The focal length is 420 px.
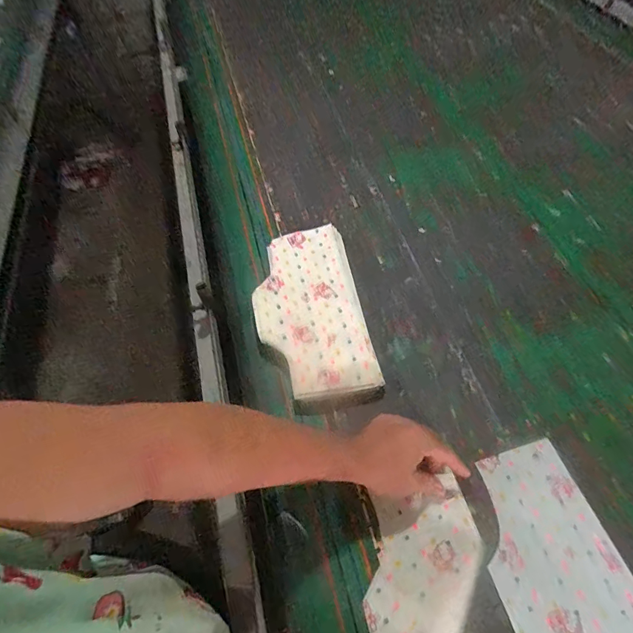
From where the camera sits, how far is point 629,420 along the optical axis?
595 millimetres

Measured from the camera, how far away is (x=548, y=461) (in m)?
0.554

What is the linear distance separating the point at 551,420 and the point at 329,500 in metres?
0.334

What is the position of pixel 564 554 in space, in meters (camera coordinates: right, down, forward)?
(0.295, 0.282, 0.494)

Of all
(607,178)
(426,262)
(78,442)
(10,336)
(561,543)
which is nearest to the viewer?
(78,442)

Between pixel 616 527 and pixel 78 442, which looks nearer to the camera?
pixel 78 442

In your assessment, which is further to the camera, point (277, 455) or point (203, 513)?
point (203, 513)

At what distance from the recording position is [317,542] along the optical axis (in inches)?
20.63

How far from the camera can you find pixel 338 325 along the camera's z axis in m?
0.655

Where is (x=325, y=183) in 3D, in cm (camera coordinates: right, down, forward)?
(1.9, -29.3, 91.9)

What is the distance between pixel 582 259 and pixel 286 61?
67.3cm

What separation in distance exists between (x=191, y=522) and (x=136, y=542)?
0.208 ft

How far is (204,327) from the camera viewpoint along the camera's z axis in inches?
28.38

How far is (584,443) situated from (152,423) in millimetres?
565

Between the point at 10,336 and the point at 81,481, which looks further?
the point at 10,336

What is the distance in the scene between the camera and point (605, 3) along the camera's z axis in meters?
1.451

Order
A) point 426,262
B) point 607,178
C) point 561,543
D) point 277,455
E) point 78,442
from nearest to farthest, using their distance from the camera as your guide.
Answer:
point 78,442 → point 277,455 → point 561,543 → point 426,262 → point 607,178

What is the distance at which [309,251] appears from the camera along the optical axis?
29.33 inches

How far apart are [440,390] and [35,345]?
1020 millimetres

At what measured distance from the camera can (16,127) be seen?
111.0 centimetres

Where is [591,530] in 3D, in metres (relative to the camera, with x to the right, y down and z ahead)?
(0.334, 0.260, 0.505)

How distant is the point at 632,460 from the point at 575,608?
0.219 meters

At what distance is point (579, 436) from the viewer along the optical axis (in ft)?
1.912
